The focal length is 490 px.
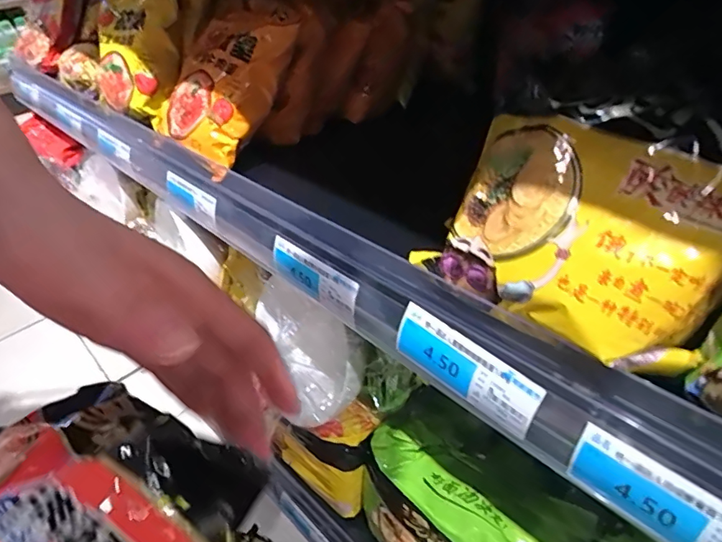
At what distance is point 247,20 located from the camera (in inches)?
18.51

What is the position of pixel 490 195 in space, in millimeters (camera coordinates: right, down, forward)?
(72, -42, 274)

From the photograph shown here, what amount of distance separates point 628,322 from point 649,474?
0.240 ft

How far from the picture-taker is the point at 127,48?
52.8 centimetres

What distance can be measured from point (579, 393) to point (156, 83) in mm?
512

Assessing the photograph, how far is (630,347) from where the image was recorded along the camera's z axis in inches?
8.58

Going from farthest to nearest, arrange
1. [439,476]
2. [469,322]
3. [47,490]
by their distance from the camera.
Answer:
[439,476] → [469,322] → [47,490]

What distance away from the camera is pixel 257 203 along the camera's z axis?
41.1 centimetres

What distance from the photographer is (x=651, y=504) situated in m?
0.231

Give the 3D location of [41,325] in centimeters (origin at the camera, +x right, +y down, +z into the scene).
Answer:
(-62.9, 10.8, 94.8)

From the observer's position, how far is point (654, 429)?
0.232 m

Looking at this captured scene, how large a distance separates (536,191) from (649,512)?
16.1 centimetres

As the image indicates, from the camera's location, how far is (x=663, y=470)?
225 mm

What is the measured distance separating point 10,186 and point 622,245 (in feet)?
0.836

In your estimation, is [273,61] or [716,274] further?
[273,61]

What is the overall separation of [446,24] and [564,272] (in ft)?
1.396

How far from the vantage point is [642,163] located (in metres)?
0.231

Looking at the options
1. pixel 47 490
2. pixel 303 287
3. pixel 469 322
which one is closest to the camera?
pixel 47 490

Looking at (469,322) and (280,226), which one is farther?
(280,226)

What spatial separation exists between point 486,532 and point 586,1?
1.377ft

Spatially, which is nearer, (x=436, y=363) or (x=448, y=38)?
(x=436, y=363)

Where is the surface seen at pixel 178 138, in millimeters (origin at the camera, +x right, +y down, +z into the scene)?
(-177, -128, 471)

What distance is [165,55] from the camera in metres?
0.529
